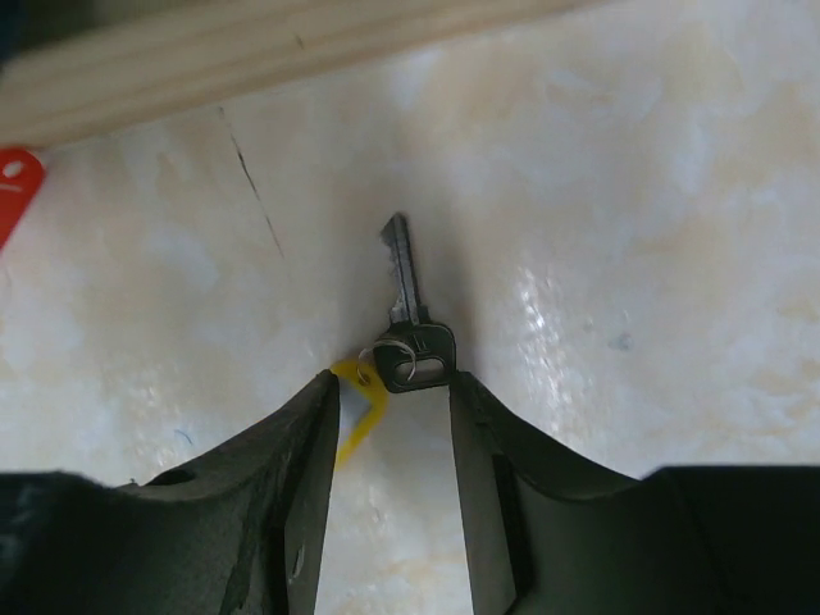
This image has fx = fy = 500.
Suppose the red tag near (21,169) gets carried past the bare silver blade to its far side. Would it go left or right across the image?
right
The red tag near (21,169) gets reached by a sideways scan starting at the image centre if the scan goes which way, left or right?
left
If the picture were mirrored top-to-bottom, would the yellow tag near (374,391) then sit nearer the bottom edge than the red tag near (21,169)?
no
